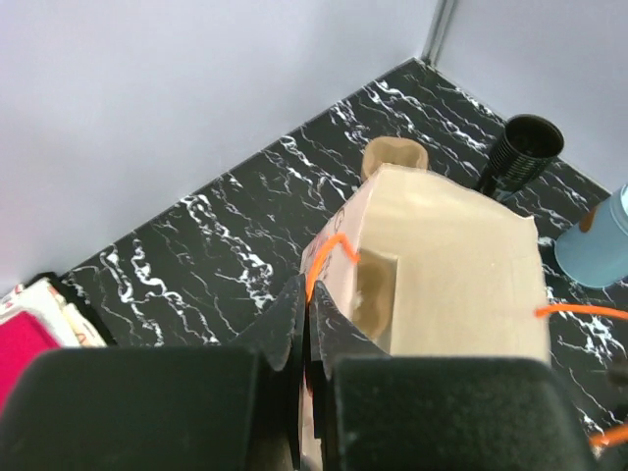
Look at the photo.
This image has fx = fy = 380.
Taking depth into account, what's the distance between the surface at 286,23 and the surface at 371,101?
approx 289 mm
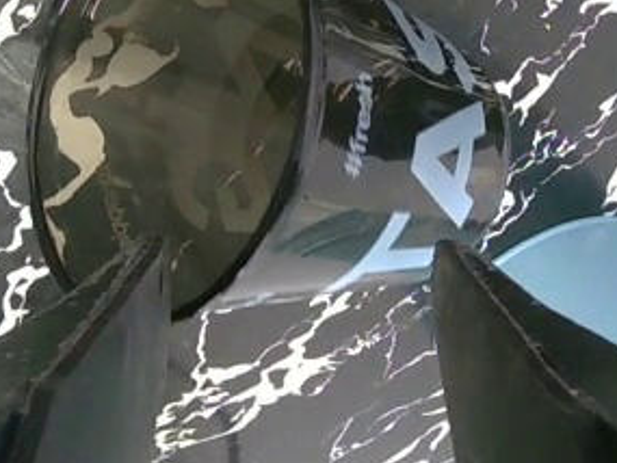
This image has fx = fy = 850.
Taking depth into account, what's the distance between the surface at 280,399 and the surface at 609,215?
approx 159 mm
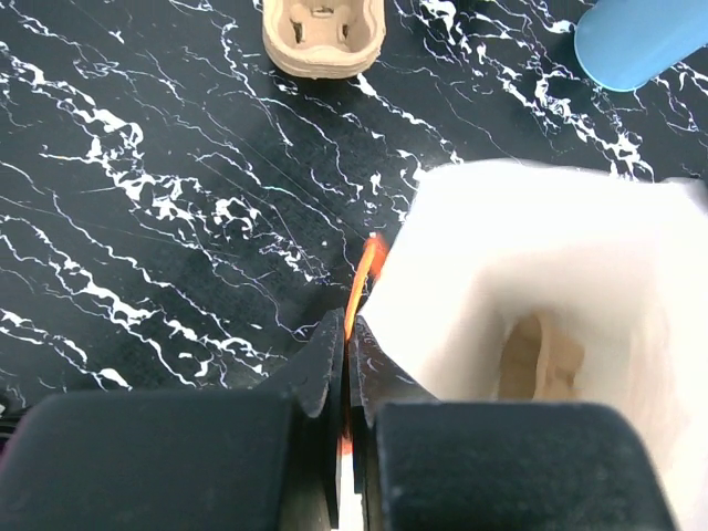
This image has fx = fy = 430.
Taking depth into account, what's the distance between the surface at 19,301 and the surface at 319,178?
approx 293 mm
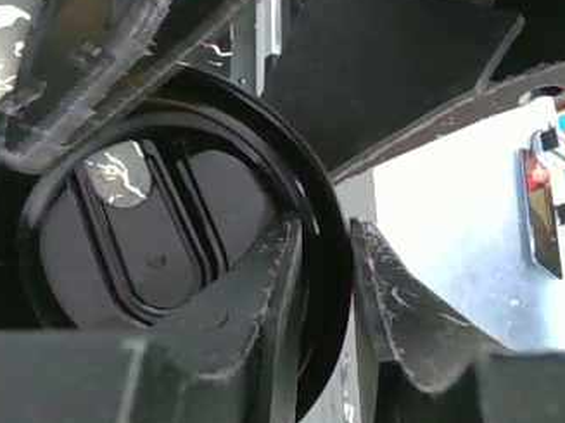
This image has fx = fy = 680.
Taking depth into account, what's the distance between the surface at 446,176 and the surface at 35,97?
approx 624 mm
